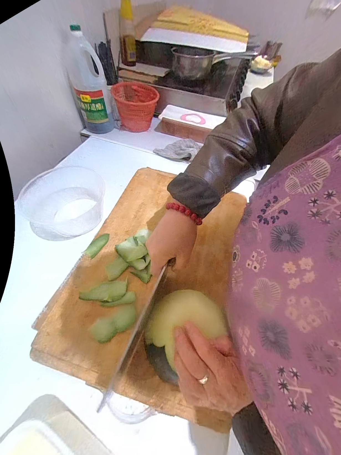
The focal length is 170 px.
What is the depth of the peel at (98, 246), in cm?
36.7
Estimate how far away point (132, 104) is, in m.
0.659
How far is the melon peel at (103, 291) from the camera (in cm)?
31.5
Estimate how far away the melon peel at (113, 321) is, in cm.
28.8
